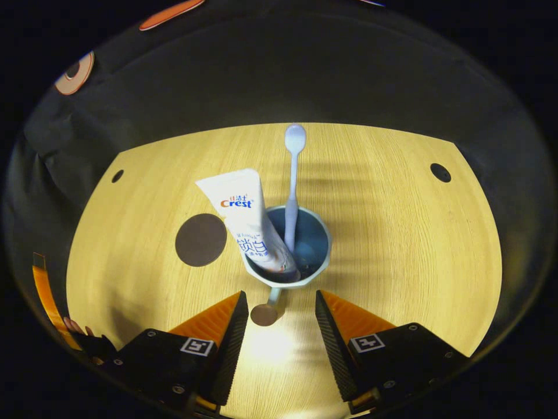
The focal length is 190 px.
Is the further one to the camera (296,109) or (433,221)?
(296,109)

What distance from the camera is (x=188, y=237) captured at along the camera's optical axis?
0.795ft

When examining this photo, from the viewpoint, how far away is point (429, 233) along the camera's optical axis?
0.672 ft

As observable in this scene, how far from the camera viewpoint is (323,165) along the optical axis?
287mm

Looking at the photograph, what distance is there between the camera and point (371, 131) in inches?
12.96

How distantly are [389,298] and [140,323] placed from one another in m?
0.355

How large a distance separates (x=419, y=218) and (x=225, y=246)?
0.928 feet

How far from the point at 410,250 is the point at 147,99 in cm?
58.5

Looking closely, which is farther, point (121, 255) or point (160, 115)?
point (160, 115)

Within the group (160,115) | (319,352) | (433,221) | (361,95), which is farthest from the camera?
(160,115)

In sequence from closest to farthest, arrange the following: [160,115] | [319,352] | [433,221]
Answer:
[319,352] < [433,221] < [160,115]

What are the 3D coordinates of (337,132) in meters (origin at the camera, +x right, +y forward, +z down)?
(0.117, 0.329, -0.173)

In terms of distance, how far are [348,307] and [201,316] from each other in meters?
0.101

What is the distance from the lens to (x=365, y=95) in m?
0.261

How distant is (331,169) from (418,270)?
0.214 meters

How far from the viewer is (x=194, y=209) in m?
0.267

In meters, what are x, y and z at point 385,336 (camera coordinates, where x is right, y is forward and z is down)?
(0.054, 0.060, 0.071)

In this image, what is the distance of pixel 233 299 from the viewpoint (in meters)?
0.126

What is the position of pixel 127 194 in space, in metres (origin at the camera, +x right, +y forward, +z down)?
(-0.334, 0.309, -0.042)

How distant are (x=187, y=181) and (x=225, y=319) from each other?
272 millimetres

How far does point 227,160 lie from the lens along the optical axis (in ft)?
1.027

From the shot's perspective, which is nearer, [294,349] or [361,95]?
[294,349]

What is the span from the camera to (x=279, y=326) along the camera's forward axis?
0.576 ft
